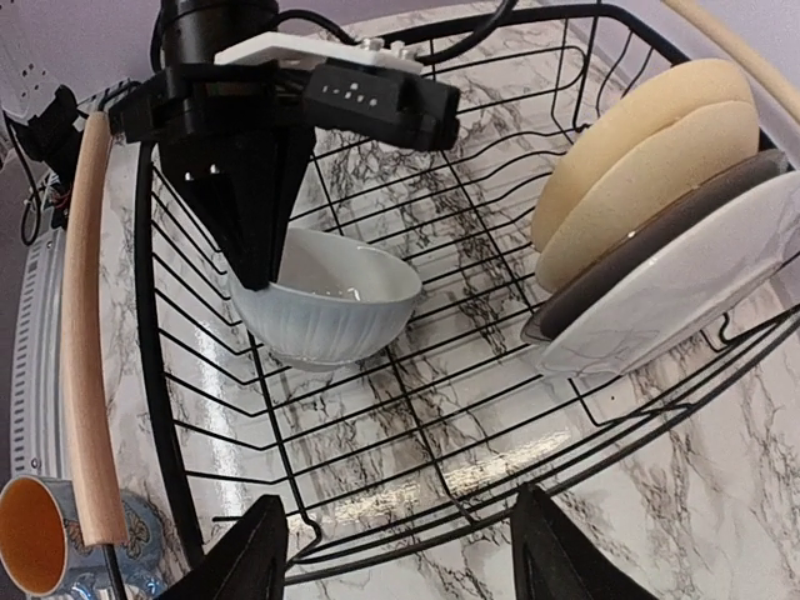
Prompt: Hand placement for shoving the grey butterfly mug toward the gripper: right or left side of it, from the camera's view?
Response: Left

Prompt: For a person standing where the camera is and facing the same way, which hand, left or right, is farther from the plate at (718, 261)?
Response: Left

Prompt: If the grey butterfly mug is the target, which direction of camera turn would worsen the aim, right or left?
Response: Right

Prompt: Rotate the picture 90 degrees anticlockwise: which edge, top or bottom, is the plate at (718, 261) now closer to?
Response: Top

